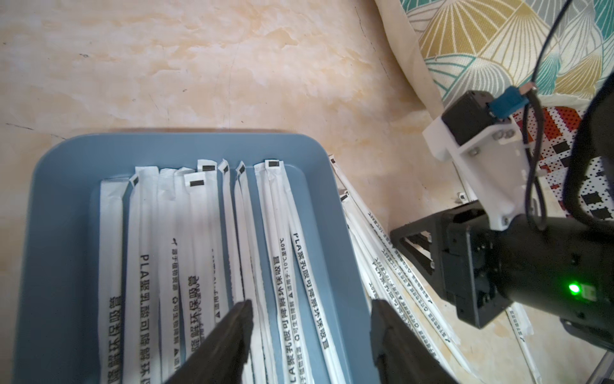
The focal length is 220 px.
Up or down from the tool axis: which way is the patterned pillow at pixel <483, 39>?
up
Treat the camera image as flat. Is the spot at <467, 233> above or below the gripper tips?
above
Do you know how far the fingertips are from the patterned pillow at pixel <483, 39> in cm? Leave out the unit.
28.3
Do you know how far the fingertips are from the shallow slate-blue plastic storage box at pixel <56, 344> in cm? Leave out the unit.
13.1
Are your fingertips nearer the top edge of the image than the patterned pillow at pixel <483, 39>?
no
